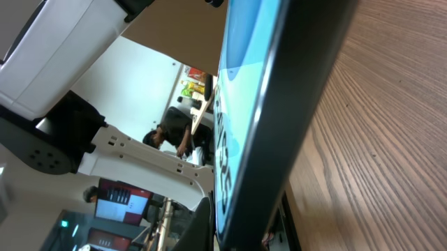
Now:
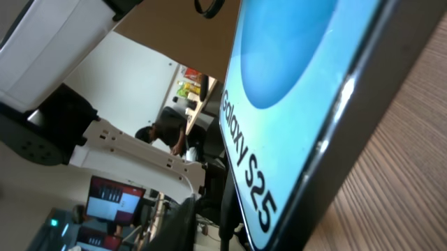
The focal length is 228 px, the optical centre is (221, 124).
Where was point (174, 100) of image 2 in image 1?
[179, 100]
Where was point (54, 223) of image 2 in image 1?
[65, 224]
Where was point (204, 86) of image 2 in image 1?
[209, 85]
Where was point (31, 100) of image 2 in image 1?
[39, 108]
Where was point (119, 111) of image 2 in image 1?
[124, 113]
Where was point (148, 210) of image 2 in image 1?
[156, 211]
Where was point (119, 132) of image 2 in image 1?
[128, 138]
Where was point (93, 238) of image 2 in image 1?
[103, 239]
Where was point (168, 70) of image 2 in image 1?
[172, 70]
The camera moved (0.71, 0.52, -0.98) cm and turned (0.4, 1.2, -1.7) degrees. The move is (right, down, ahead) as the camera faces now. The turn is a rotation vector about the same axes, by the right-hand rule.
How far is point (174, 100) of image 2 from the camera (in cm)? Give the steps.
In image 1: (179, 100)
Lens distortion: small
Corrected for the turn = (179, 100) rotated by (-0.4, -1.2, 1.7) degrees = (175, 100)
Shift in x = 175 - 174 = 1 px, too small to triangulate
Depth ≈ 246.8 cm
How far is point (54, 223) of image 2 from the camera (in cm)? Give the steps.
In image 1: (65, 224)
Lens distortion: small
Corrected for the turn = (65, 224) rotated by (-0.4, -1.2, 1.7) degrees = (54, 223)
Shift in x = 54 - 54 = 0 px, too small to triangulate
Depth ≈ 318.8 cm
